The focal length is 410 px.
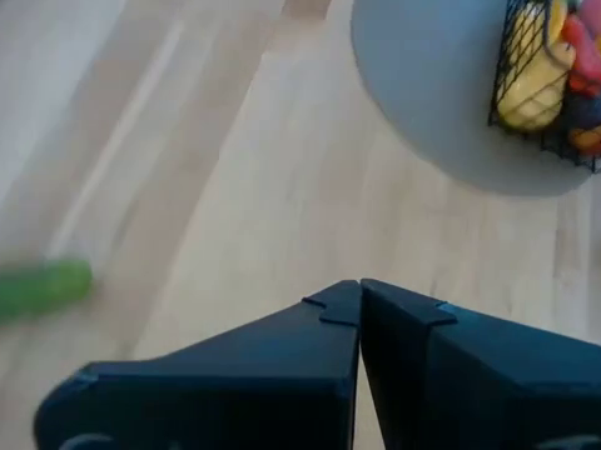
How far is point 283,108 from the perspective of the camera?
42.3cm

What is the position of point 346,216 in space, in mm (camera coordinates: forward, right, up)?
(402, 46, 8)

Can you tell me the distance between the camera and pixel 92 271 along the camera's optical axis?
336 millimetres

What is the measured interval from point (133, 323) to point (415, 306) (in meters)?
0.308

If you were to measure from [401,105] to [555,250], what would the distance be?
243 millimetres

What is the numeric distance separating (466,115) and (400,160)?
116 mm

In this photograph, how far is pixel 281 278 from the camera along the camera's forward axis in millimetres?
369

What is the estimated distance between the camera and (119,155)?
370 mm

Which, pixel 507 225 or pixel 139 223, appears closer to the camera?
pixel 139 223

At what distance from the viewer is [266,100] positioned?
42.1 centimetres

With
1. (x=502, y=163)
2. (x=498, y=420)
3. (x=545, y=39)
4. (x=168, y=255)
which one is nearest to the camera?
(x=498, y=420)

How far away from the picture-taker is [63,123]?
1.209ft

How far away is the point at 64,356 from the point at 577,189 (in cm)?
56.8

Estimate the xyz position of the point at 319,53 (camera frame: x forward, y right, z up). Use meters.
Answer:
(0.455, 0.022, 0.193)

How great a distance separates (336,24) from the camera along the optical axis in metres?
0.472

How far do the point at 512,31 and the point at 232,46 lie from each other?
371 mm

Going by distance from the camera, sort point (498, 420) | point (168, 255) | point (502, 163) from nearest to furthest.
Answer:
point (498, 420) → point (168, 255) → point (502, 163)

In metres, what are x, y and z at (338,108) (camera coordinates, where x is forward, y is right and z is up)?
(0.439, 0.042, 0.127)

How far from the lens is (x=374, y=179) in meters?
0.422

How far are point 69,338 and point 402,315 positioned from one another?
12.73 inches

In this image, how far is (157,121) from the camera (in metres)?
0.388

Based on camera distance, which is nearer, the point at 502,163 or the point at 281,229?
the point at 281,229

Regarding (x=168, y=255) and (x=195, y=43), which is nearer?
(x=168, y=255)
